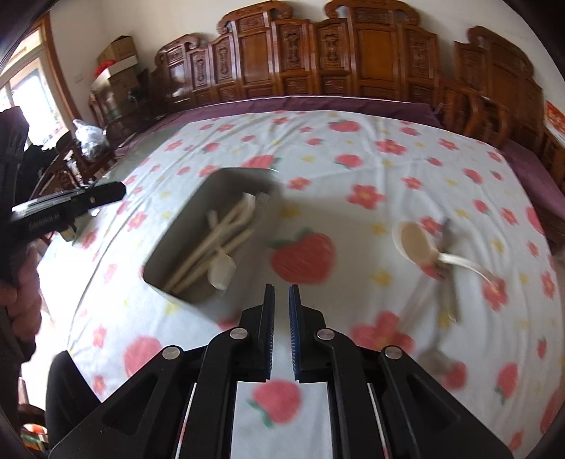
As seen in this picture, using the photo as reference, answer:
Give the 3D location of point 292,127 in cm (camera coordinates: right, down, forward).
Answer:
(2.7, -27.4, 49.2)

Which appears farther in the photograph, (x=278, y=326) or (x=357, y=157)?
(x=357, y=157)

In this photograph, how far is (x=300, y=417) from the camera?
0.15 meters

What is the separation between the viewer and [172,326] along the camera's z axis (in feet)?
0.75

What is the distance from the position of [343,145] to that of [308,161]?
0.311 ft

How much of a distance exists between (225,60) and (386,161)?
4.423 ft

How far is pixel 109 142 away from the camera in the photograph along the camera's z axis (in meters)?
1.17

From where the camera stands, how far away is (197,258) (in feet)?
0.90

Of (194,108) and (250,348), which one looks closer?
(250,348)

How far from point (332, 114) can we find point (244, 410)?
650 mm

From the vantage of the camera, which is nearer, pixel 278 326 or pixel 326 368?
pixel 326 368

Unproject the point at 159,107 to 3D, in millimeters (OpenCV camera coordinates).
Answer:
(-1067, -1144, 1435)

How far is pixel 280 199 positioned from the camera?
0.953 feet

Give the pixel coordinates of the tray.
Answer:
(177, 297)

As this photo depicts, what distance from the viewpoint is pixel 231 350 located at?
0.220 feet

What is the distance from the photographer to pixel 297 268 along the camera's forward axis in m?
0.25

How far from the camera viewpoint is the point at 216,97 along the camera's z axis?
1235 millimetres

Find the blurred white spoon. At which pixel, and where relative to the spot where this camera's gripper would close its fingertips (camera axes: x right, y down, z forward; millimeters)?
(418, 244), offset (162, -30, 92)

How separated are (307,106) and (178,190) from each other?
0.77m
